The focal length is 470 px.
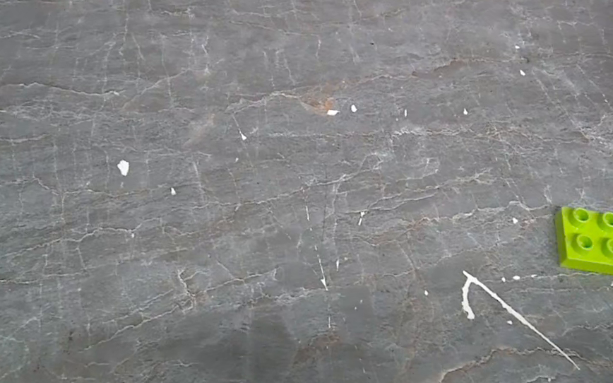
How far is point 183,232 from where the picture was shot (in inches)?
10.25

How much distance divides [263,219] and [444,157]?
11.7cm

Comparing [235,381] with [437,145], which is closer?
[235,381]

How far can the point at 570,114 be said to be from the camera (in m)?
0.313

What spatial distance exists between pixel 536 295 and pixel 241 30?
254 millimetres

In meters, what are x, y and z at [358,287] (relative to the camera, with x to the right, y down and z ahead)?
(0.027, 0.048, 0.243)

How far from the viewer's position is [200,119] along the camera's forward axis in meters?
0.305

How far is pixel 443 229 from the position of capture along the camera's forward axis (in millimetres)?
263

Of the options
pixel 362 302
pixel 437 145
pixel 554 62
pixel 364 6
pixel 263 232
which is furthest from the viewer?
pixel 364 6

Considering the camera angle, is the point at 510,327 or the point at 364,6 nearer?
the point at 510,327

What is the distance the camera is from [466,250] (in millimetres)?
256

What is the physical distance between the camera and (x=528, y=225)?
0.265 meters

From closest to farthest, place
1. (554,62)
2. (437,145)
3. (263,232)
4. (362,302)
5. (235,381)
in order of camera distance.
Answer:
(235,381) < (362,302) < (263,232) < (437,145) < (554,62)

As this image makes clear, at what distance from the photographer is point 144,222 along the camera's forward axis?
26.3 cm

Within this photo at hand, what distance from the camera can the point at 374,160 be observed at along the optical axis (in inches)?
11.43

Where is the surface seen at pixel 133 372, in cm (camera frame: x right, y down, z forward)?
(-8.1, 8.0, 21.8)

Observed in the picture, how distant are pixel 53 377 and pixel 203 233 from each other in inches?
3.78

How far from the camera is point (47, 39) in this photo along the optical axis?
0.342 meters

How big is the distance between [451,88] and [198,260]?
0.645ft

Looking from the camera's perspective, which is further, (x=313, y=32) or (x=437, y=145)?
(x=313, y=32)

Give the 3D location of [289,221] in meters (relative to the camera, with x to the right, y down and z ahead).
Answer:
(-0.009, 0.017, 0.265)

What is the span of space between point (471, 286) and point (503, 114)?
0.123 m

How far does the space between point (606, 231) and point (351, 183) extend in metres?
0.143
